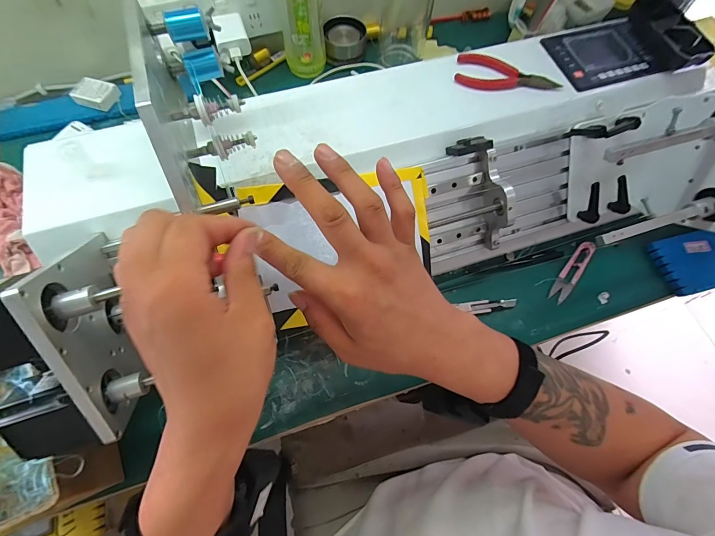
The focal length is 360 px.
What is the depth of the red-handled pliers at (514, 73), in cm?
42.3
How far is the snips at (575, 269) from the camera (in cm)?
47.1
